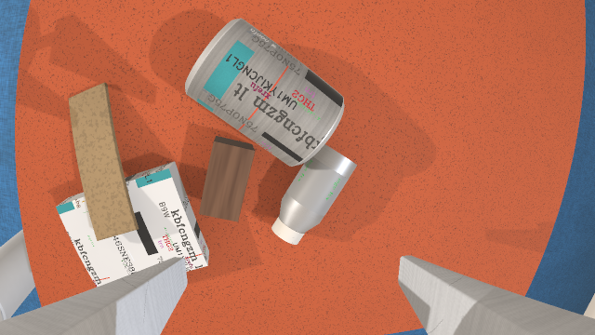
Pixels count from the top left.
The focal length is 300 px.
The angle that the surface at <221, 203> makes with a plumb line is 90 degrees.
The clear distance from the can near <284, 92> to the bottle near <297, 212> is 0.4 inches.
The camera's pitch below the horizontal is 72 degrees.
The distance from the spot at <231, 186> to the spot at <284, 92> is 3.7 inches.
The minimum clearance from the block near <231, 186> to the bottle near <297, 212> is 1.4 inches.
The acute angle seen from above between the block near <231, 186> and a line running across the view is 74 degrees.
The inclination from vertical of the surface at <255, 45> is 54 degrees.
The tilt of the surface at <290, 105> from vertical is 89 degrees.
